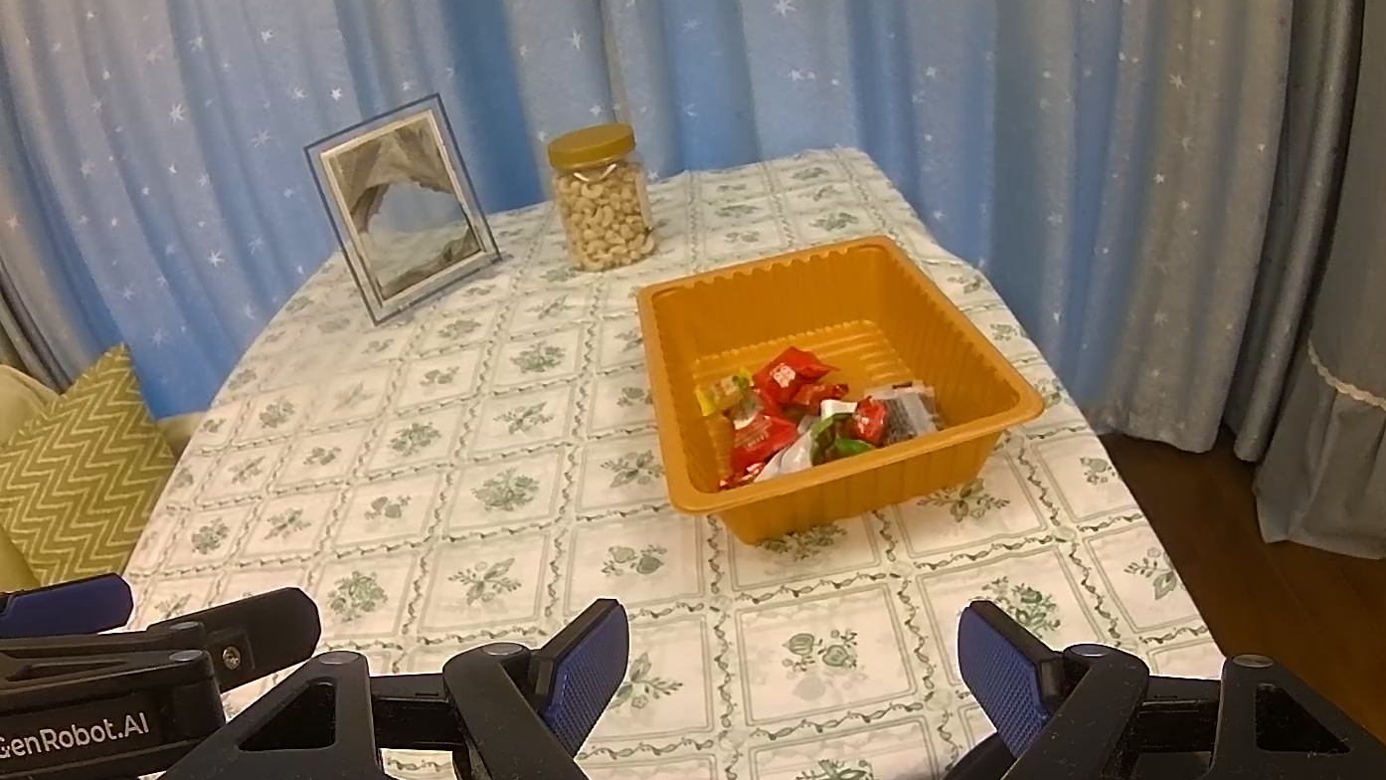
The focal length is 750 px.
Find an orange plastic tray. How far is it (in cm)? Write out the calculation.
Location: (1005, 380)
Edge pixels: (657, 426), (994, 345)
Size in pixels = √((994 − 657)² + (426 − 345)²) = 347 px
Actual size ≈ 21.6 cm
Depth = focal length × actual size ÷ size in pixels = 750 × 21.6 ÷ 347 = 46.7 cm
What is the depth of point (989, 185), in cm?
115.1
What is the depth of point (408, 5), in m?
0.811
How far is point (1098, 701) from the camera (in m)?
0.077
